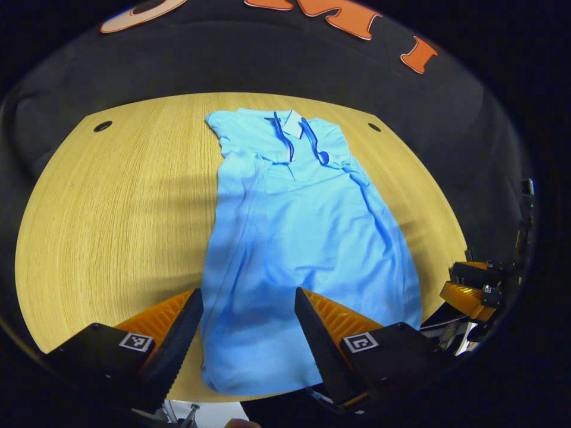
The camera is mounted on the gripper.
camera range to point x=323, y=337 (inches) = 3
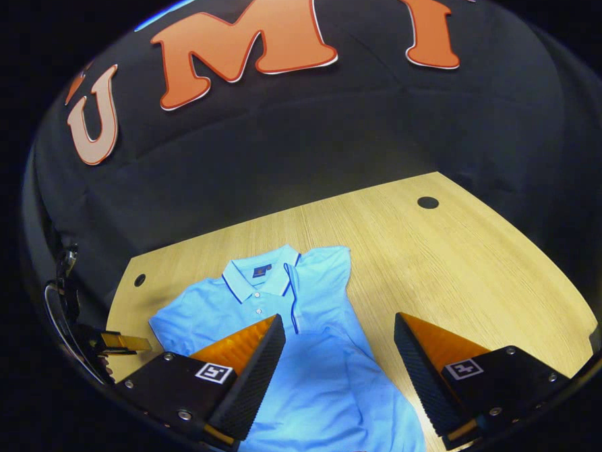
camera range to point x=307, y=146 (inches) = 17
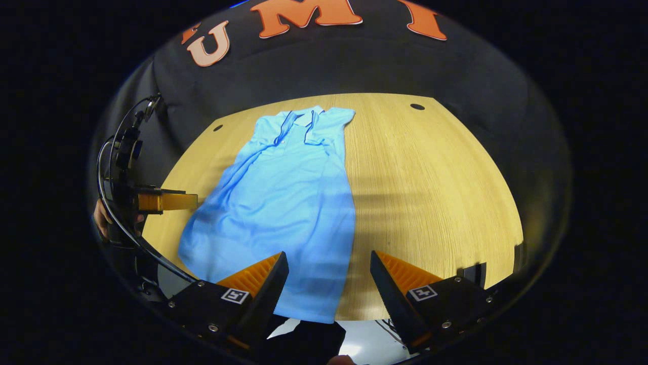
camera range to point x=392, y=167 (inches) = 11
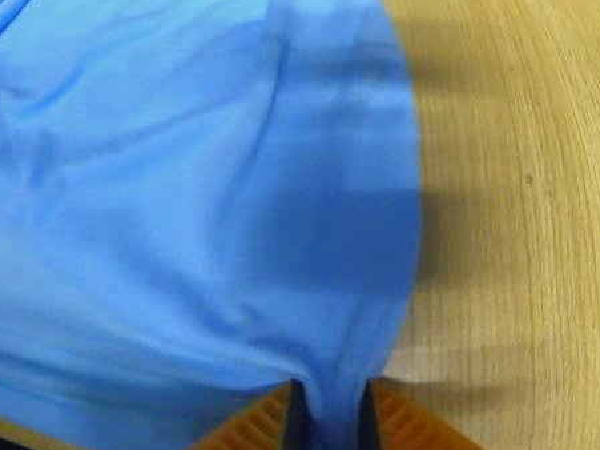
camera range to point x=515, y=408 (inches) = 5
